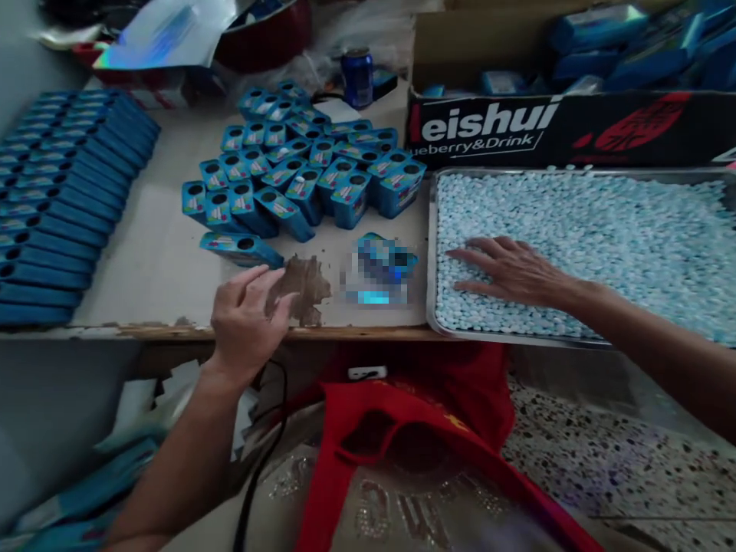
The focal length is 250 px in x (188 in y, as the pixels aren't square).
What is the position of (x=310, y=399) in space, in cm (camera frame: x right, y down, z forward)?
(-7.4, 21.1, 31.2)

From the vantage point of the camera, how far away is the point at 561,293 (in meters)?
0.296

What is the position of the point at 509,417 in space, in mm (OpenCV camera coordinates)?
(230, 303, 398)

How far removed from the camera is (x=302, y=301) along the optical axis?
15.40 inches

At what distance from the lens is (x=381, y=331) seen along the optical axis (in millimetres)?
358

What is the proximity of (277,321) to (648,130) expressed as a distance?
0.601 metres

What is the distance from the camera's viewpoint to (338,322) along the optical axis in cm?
37.6

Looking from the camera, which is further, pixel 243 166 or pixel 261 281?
pixel 243 166

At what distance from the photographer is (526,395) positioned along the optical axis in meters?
0.970

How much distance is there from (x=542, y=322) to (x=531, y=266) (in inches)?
4.18

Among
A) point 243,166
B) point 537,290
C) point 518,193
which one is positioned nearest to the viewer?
point 537,290

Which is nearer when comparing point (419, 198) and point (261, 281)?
point (261, 281)

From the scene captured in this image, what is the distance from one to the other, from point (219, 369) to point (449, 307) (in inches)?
11.90

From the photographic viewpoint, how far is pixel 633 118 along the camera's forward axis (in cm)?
33.4

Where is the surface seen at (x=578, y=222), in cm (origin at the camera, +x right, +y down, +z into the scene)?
(34.9, -11.8, 41.7)

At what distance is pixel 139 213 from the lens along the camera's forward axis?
0.463 meters

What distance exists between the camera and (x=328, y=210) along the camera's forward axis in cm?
44.8

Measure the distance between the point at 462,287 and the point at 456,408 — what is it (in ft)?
0.799

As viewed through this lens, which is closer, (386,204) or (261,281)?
(261,281)

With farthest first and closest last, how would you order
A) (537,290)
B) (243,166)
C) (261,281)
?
(243,166), (537,290), (261,281)

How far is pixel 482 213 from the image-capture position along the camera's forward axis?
42.9 centimetres

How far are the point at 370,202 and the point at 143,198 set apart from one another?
44.6cm

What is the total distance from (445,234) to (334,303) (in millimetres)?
235
